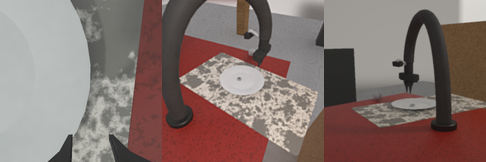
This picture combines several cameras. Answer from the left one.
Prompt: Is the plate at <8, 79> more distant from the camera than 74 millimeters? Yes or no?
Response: yes

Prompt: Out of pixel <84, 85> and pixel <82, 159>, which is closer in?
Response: That would be pixel <84, 85>.

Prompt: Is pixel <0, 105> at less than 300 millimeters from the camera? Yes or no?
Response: yes

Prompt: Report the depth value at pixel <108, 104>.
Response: About 187 millimeters.

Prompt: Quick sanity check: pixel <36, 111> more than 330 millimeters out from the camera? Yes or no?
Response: no

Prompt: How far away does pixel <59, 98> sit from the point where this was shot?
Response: That's 173 millimeters.

